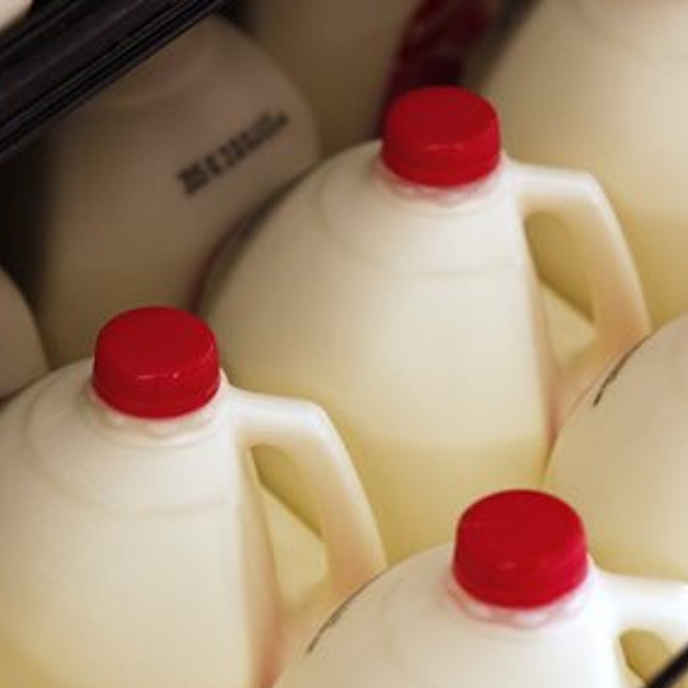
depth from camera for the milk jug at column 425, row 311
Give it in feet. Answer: 4.0 ft.
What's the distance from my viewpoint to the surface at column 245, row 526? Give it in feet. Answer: 3.8 ft.
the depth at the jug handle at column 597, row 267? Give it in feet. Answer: 4.2 ft.
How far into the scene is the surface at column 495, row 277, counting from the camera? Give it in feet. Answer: 4.1 ft.
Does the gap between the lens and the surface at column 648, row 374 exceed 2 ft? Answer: Yes.
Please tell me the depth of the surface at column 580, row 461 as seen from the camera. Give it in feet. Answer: 4.0 ft.
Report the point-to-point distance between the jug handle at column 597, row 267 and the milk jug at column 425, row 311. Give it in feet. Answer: 0.3 ft.
